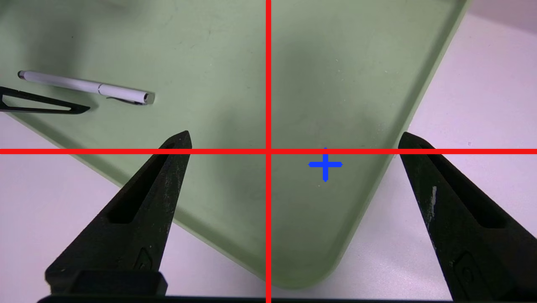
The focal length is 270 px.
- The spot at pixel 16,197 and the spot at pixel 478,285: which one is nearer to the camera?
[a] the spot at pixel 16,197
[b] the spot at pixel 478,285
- b
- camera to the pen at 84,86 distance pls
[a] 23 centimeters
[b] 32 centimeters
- a
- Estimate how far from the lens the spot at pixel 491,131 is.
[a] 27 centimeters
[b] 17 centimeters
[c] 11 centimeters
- b
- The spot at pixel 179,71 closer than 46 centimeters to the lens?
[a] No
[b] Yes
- b
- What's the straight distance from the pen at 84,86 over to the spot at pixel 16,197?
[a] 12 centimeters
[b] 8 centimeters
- a
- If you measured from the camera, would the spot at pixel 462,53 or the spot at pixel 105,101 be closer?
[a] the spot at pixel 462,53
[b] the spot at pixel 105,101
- a
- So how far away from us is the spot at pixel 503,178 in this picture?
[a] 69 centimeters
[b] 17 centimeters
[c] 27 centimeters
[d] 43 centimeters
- b
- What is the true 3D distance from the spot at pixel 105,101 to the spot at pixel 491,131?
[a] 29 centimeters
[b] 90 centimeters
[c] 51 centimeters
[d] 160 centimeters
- a
